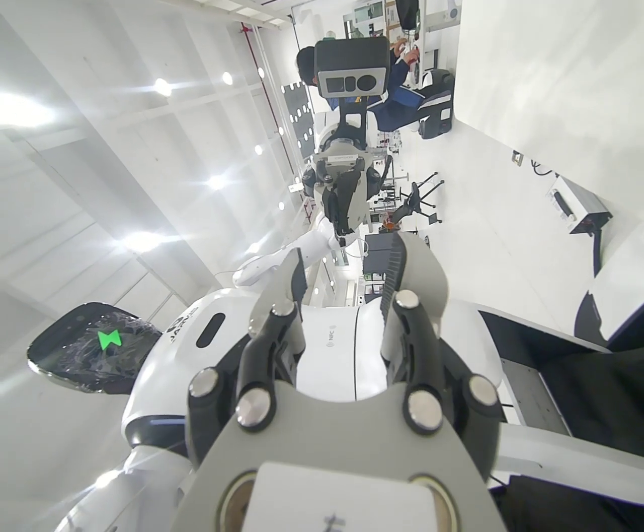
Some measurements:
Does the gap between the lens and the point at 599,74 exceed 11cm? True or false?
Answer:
True
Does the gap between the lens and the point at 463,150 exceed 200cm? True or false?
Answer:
True
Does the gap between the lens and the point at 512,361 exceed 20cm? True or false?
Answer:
True
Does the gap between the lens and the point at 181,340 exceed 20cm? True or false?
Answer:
True
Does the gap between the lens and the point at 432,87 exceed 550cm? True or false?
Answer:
False
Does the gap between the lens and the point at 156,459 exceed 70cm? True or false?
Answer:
False
